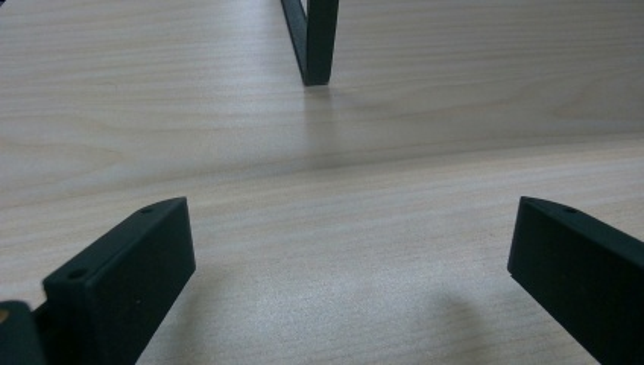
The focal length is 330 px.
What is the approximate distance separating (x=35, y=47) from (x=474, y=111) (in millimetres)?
311

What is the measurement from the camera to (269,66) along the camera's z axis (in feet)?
0.786

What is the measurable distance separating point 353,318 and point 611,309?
8.6 centimetres

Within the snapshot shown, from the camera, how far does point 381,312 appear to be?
137 mm

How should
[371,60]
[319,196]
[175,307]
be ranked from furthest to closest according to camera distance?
[371,60] → [319,196] → [175,307]

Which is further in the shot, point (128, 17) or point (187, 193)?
point (128, 17)

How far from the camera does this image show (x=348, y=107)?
21.7 cm

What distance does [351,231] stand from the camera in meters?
0.160

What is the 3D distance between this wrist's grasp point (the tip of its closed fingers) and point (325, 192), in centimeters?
6.0

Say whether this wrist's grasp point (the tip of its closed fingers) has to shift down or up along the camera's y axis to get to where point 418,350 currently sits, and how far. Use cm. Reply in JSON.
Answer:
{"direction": "down", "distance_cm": 5.8}

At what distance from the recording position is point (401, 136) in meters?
0.204

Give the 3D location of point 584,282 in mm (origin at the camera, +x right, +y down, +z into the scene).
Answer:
(61, 23, 76)

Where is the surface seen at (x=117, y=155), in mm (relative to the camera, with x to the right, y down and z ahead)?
(-111, -15, 178)

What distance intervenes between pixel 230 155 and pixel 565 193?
190 millimetres

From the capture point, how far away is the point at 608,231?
0.251 feet

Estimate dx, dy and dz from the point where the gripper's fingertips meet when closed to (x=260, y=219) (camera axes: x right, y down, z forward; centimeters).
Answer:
(-4.0, 1.0, 4.7)

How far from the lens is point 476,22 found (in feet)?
1.010

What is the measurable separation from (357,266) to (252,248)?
0.048 metres

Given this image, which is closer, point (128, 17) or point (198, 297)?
point (198, 297)

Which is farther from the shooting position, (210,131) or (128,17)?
(128,17)

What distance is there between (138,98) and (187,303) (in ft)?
0.463

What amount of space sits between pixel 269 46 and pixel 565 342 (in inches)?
9.96

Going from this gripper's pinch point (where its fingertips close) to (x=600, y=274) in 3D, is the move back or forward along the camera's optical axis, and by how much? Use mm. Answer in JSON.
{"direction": "back", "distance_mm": 41}

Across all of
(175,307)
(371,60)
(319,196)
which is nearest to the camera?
(175,307)

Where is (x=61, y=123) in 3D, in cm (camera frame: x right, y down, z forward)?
(-15.1, -3.4, 19.0)

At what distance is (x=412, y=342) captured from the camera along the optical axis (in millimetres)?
131

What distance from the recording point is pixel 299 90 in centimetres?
22.4
